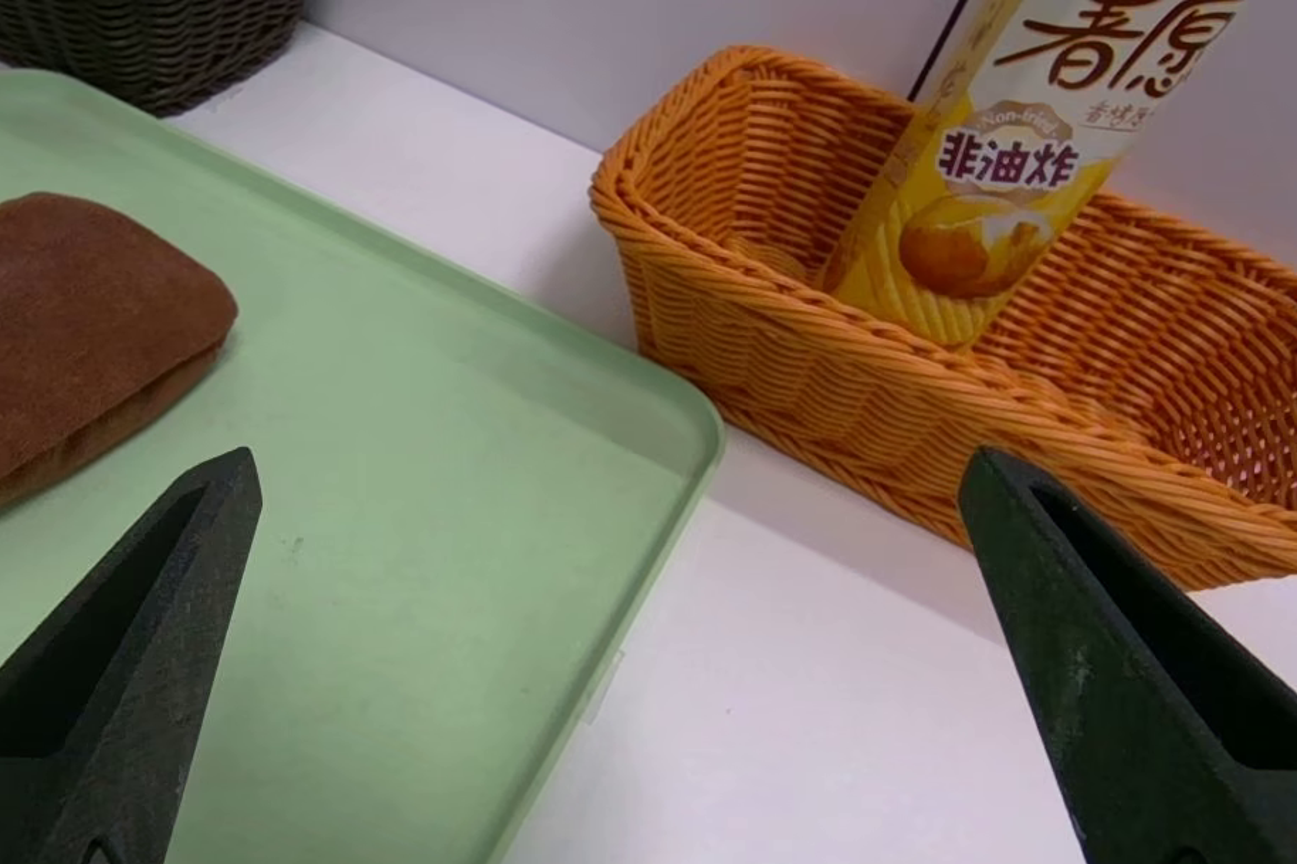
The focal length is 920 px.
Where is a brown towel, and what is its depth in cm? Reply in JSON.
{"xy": [43, 331], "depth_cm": 27.5}
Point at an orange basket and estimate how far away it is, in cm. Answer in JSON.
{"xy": [1165, 373], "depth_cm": 41.7}
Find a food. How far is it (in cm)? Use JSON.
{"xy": [1064, 68], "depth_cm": 27.6}
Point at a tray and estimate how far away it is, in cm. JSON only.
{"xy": [484, 451], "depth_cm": 34.8}
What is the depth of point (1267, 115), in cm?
36.9
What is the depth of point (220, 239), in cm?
39.8
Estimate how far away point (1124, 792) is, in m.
0.08
